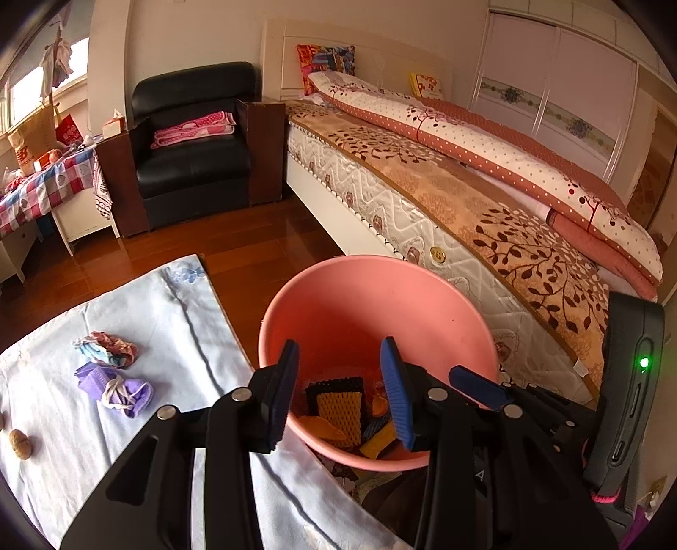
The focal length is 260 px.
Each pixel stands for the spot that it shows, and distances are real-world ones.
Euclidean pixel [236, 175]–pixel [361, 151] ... 70 cm
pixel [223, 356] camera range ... 22 cm
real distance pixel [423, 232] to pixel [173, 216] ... 114 cm
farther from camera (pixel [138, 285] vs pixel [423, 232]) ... pixel [423, 232]
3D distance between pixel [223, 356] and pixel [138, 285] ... 15 cm
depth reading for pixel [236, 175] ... 110 cm
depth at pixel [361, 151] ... 70 cm
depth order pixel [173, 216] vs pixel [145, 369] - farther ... pixel [173, 216]
